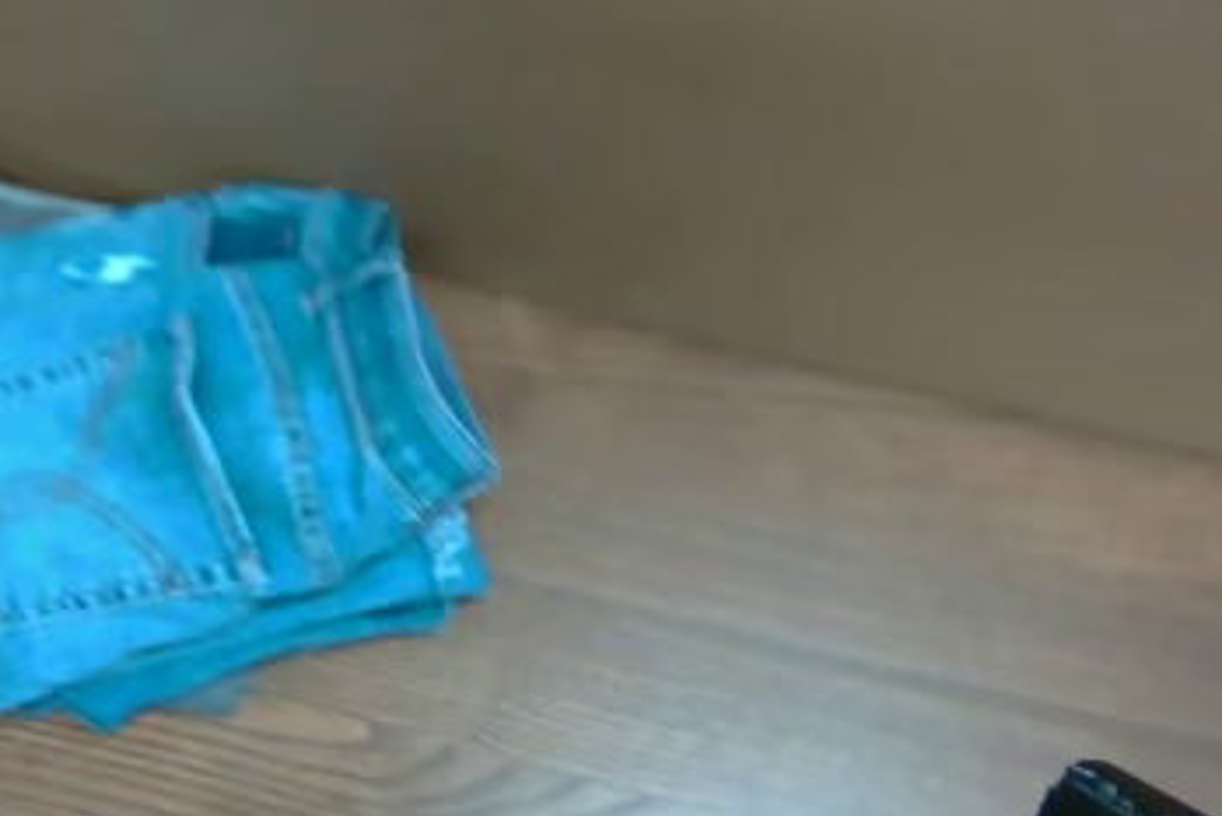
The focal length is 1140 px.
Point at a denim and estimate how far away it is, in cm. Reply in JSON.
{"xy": [215, 457], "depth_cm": 50.2}
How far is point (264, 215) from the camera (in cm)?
58.8
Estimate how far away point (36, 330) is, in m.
0.535
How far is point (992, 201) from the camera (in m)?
0.498
